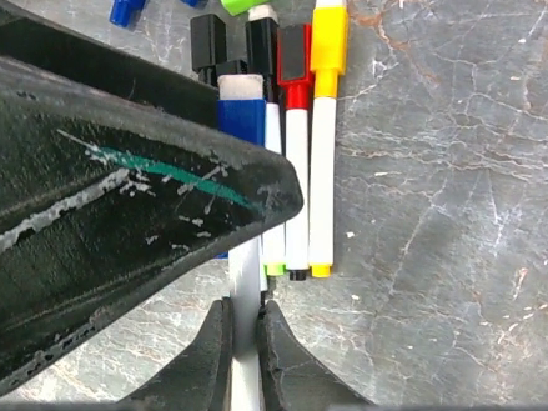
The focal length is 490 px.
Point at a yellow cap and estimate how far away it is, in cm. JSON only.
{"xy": [330, 21], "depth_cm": 19.0}
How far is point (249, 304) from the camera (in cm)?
13.7
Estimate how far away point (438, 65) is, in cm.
18.7
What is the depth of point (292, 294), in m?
0.213
